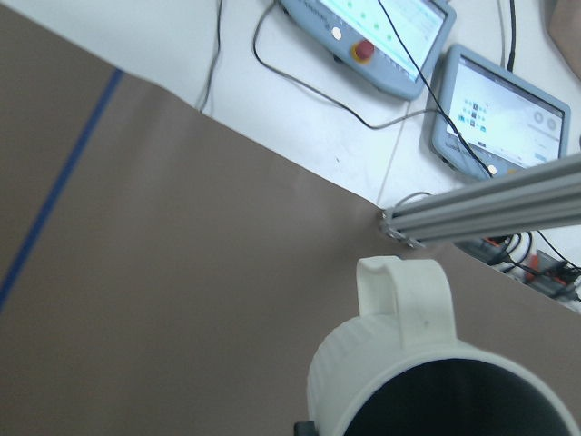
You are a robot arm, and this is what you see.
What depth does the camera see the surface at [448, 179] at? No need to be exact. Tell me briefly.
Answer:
The surface at [448, 179] is at a depth of 75 cm.
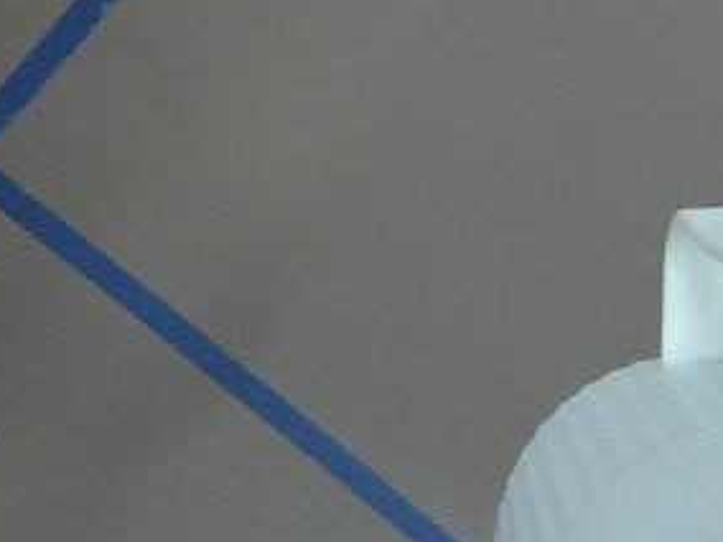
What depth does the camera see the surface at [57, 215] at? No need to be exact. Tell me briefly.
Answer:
The surface at [57, 215] is at a depth of 39 cm.
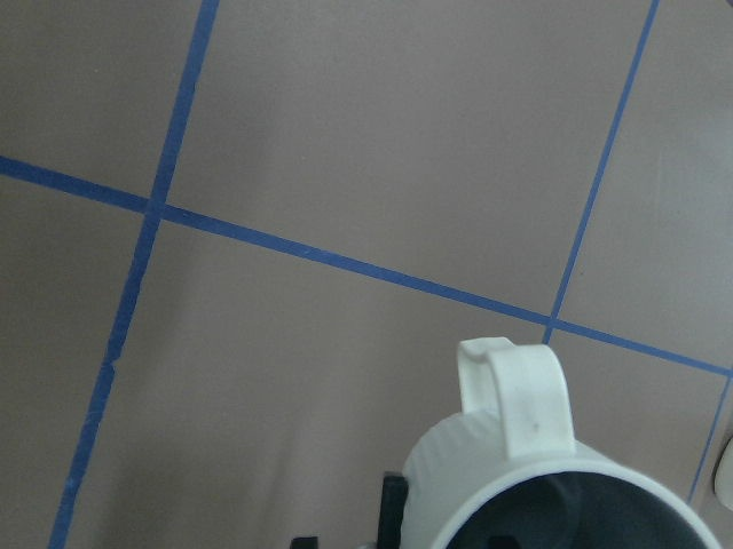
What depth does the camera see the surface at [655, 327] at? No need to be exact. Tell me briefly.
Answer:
The surface at [655, 327] is at a depth of 63 cm.
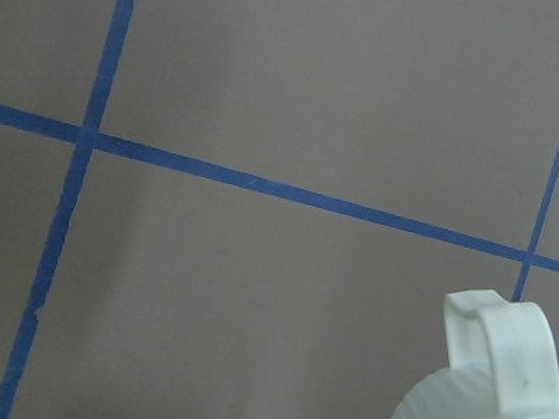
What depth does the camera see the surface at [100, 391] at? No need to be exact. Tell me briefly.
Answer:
The surface at [100, 391] is at a depth of 41 cm.
